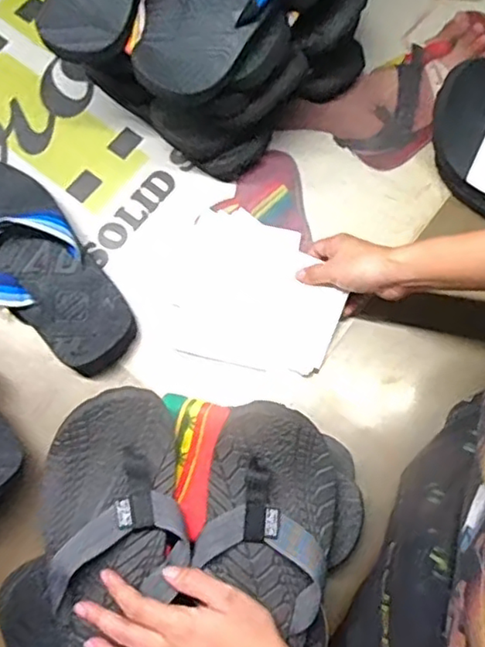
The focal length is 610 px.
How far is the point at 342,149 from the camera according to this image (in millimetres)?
663

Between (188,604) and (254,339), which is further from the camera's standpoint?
(254,339)

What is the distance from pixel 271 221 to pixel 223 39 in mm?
195

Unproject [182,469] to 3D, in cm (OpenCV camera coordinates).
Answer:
(-4.9, 12.2, 53.3)

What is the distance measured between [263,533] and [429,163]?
41.3 centimetres

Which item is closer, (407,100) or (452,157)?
(452,157)

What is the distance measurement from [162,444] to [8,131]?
0.418 meters

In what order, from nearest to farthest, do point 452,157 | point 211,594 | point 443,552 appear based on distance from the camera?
point 443,552
point 211,594
point 452,157

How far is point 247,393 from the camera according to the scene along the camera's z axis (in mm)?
610

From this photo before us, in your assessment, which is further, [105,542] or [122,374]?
[122,374]

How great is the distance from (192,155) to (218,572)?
39.5cm

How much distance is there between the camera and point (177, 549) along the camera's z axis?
1.671 feet

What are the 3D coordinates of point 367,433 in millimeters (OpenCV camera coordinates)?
(121, 104, 583)

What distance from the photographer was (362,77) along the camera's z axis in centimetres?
67.0

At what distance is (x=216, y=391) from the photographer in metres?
0.614

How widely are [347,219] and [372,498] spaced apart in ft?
0.935

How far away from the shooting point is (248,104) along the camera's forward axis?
0.566m

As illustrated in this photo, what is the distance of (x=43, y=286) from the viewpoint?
62.5cm

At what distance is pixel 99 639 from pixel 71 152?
48.2cm

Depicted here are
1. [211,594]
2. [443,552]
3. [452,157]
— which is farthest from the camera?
[452,157]

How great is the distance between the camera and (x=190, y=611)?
468 millimetres

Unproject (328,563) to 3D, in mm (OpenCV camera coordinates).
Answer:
(71, 194, 504)

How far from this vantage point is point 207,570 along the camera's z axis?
490mm
